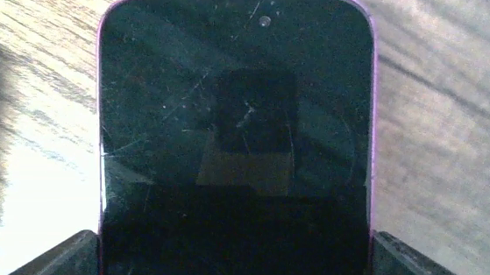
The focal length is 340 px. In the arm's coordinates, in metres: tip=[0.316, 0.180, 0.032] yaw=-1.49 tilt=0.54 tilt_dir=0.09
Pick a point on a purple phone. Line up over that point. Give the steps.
Purple phone: pixel (235, 163)
Spot straight below the gripper: (233, 252)
Offset right in the image ≈ 0.000 m
Offset up in the image ≈ 0.024 m
Image right, in the arm's axes = (cos(yaw), sin(yaw)) = (cos(-1.49), sin(-1.49)) = (0.081, -0.997)
Image up, in the arm's axes = (-sin(yaw), cos(yaw)) = (0.997, 0.081)
Move = offset right · image right + offset up · image up = 0.000 · (0.081, -0.997) + 0.024 · (0.997, 0.081) = (0.024, 0.002) m
Target = tip + move = (0.316, 0.180) + (0.024, 0.002) = (0.340, 0.182) m
Length of the move = √(0.024² + 0.002²) = 0.024 m
Lined up already (within 0.02 m)? 0.024 ≥ 0.02, so no
